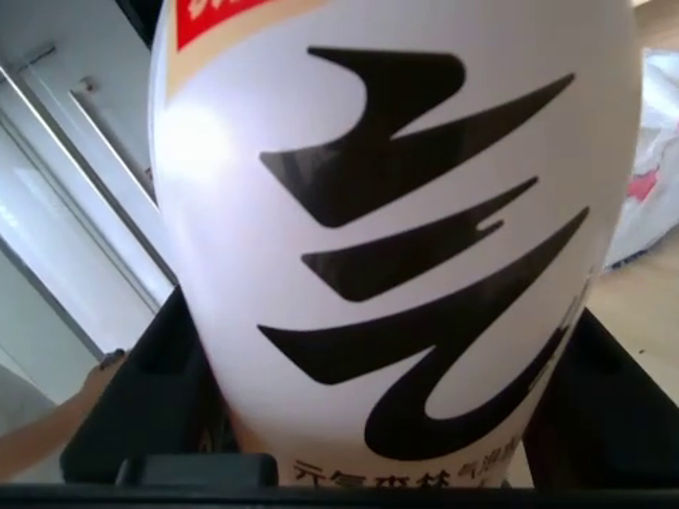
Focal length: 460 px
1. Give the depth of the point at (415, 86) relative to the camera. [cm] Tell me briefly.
Roughly 4.9 centimetres.
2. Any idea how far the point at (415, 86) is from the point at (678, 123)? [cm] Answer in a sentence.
It's about 51.2 centimetres.
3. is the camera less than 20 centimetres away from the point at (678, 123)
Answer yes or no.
No.
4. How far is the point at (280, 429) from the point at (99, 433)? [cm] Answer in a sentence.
I'd say 2.7 centimetres.
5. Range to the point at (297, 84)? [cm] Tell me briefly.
Around 5.0 centimetres.
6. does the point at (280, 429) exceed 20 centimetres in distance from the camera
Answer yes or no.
No.
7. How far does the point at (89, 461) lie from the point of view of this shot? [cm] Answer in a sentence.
That's 6.4 centimetres.
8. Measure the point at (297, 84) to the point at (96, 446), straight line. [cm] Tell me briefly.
5.9 centimetres or so.
